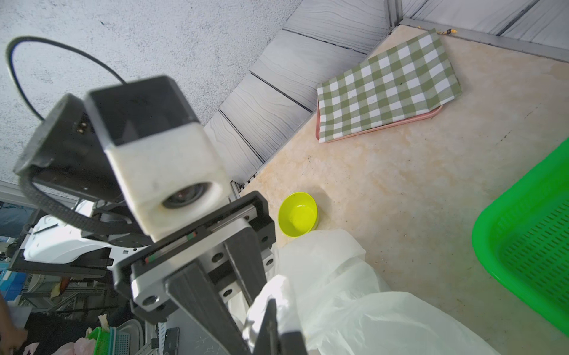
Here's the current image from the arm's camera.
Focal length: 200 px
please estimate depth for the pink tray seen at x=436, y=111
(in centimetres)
43 centimetres
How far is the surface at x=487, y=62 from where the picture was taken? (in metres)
0.42 metres
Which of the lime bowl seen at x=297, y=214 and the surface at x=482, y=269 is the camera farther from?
the lime bowl seen at x=297, y=214
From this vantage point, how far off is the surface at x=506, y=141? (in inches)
14 inches
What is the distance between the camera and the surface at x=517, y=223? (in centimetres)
31 centimetres
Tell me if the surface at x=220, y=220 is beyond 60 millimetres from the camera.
yes
